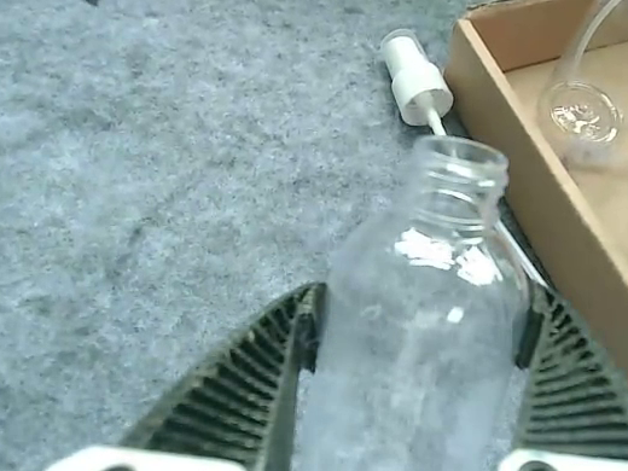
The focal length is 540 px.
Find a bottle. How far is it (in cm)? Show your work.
Pixel: (428, 304)
Opposite edges: (328, 300), (512, 334)
Size in pixels = √((512 − 328)² + (334 − 300)²) = 187 px
True size ≈ 4.0 cm
Depth = focal length × true size / size in pixels = 540 × 4.0 / 187 = 11.6 cm
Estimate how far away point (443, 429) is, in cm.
11.4
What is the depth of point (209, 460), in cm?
7.3
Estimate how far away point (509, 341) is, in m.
0.114
